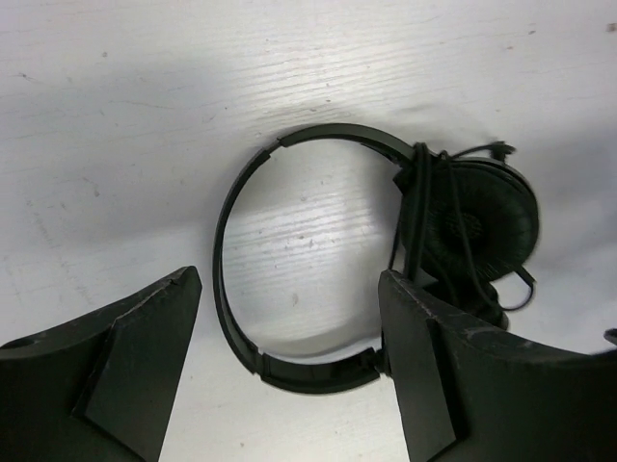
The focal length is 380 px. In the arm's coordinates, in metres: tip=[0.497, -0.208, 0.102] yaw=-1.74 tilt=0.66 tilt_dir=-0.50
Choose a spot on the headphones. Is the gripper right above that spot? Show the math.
Headphones: at (219, 251)
Going straight down, the gripper lands at: (262, 231)
Gap right in the image: about -0.026 m
Gap up in the image: about -0.008 m
Image right, in the arm's axes = (cos(yaw), sin(yaw)) = (cos(-1.74), sin(-1.74)) = (-0.168, -0.986)
Image up, in the arm's axes = (-sin(yaw), cos(yaw)) = (0.986, -0.168)
Move = gap right * image right + gap up * image up = -0.026 * (-0.168, -0.986) + (-0.008) * (0.986, -0.168) = (-0.004, 0.027) m
New position = tip + move = (0.497, -0.208) + (-0.004, 0.027) = (0.493, -0.181) m
Length of the move = sqrt((-0.004)^2 + 0.027^2) = 0.027 m
Lined up (within 0.02 m)? 0.027 >= 0.02, so no
